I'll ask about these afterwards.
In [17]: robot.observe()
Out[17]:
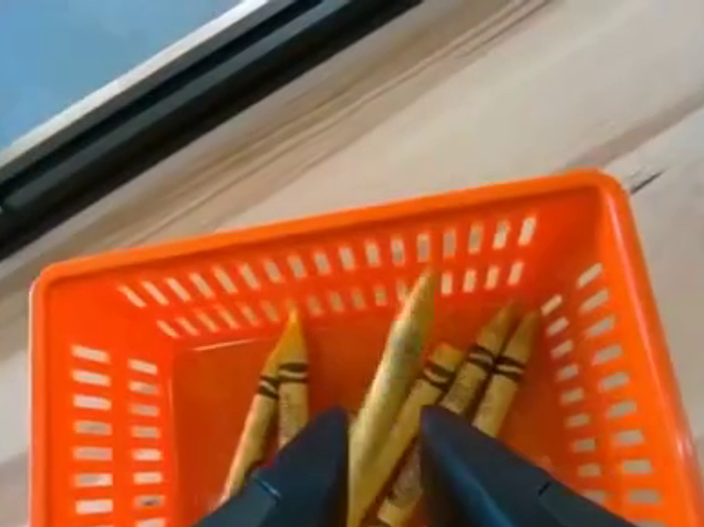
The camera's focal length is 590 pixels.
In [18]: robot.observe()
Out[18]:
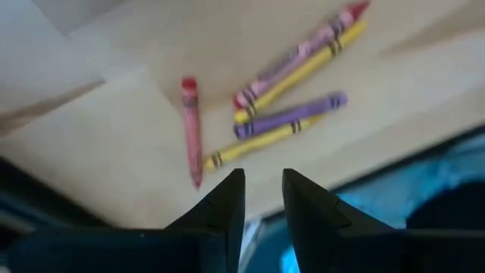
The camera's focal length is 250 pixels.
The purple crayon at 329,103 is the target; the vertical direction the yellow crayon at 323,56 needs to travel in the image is down.
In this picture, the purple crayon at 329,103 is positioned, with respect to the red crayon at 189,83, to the right.
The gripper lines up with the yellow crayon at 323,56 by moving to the right.
